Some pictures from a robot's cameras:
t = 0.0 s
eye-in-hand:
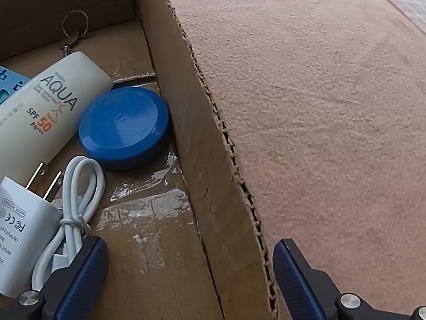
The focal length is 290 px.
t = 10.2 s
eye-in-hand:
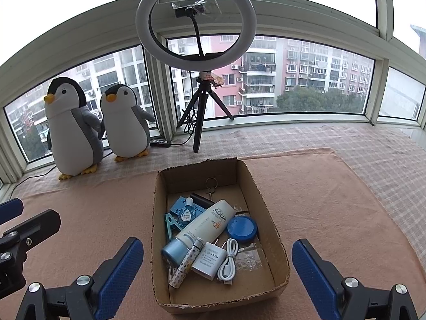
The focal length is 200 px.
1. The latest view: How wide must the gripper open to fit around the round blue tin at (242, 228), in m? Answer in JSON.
{"result_m": 0.051}
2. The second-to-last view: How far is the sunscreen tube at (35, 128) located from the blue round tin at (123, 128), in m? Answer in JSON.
{"result_m": 0.047}
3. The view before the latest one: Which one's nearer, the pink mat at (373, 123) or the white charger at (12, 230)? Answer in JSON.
{"result": "white charger"}
